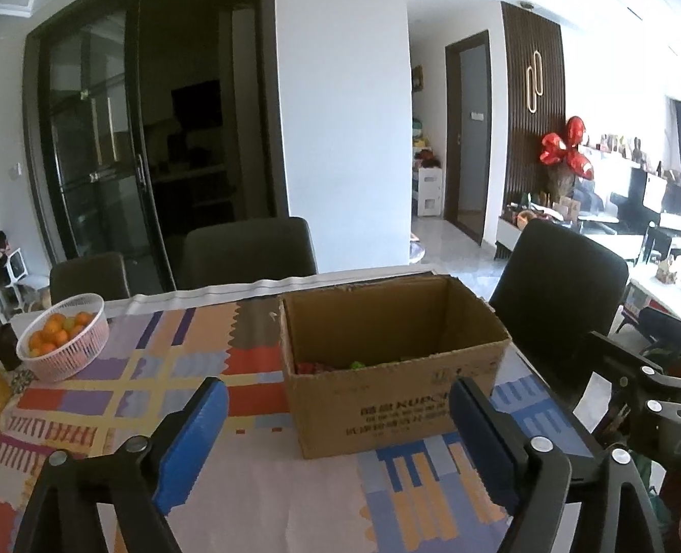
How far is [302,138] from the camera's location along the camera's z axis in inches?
50.64

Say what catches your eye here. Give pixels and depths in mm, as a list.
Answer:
- white pillar (337, 103): 1234 mm
- patterned tablecloth (149, 373): 452 mm

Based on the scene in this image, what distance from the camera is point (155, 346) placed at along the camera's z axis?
0.520 m

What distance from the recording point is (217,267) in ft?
2.672

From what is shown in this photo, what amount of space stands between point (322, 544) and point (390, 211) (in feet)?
4.695

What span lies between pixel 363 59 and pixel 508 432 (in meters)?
1.482

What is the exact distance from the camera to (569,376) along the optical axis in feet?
1.997

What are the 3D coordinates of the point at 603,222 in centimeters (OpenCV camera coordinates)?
(267.8, -60.5, 232.3)

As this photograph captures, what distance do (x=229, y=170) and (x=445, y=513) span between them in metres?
1.691

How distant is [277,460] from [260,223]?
0.644 metres

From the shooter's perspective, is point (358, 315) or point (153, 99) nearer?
point (358, 315)

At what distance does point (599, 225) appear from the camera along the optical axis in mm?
2299

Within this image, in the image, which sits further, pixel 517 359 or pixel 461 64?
pixel 461 64

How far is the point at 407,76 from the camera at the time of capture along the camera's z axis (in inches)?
47.34

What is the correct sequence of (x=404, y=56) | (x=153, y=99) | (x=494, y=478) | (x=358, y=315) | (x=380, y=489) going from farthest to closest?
(x=153, y=99), (x=404, y=56), (x=358, y=315), (x=380, y=489), (x=494, y=478)

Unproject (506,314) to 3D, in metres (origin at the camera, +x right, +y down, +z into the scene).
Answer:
(0.496, 0.106, 0.835)

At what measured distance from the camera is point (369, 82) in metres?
1.203

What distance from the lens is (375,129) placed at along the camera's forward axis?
1311 mm
